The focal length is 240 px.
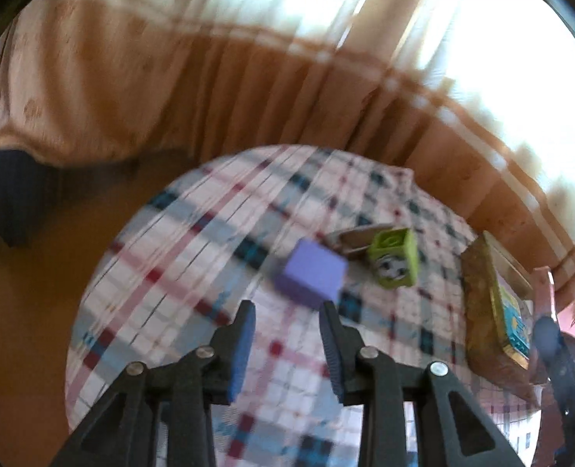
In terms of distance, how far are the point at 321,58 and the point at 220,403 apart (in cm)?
73.0

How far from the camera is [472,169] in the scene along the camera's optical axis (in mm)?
431

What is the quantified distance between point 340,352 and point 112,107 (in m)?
1.004

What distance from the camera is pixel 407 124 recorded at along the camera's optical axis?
49.3 centimetres

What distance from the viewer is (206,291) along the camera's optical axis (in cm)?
13.1

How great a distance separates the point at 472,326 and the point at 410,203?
0.200 meters

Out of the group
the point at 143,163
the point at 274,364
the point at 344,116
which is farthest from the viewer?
the point at 143,163

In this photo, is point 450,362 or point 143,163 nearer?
point 450,362

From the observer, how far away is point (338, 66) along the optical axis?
52.3cm

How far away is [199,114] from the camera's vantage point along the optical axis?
37.05 inches

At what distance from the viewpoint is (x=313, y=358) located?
12.8 centimetres

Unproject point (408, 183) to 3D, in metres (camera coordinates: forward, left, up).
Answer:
(0.336, -0.191, 0.081)

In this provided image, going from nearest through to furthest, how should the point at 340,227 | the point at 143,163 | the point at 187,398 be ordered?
the point at 187,398, the point at 340,227, the point at 143,163

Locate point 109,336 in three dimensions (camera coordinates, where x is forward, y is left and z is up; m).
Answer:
(0.088, 0.091, -0.051)

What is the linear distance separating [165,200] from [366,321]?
0.578 ft

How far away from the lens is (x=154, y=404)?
58 millimetres

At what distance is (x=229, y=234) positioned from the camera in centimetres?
16.6

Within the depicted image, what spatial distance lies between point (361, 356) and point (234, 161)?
209 millimetres

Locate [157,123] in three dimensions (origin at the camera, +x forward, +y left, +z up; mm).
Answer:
(880, 581, 508)

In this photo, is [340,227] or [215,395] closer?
[215,395]

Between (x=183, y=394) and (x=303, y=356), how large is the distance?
0.087 m

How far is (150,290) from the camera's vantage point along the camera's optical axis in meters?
0.116

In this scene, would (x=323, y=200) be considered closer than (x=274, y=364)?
No
